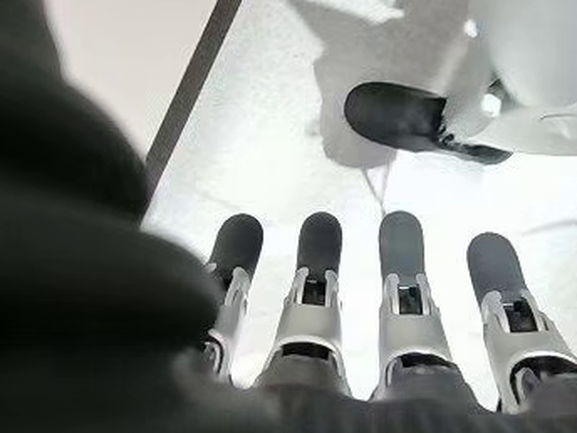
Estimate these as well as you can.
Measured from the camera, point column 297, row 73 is 53 cm away.
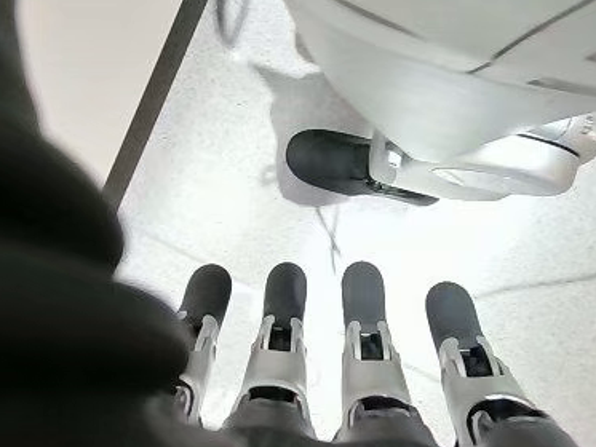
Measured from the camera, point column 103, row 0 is 38 cm away.
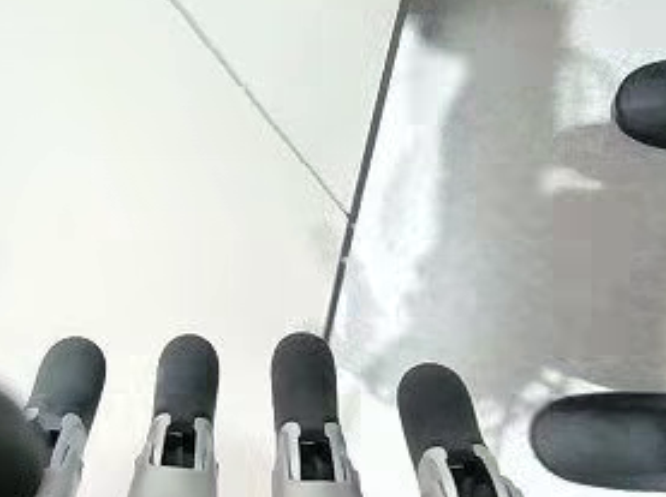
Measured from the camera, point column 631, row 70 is 57 cm away.
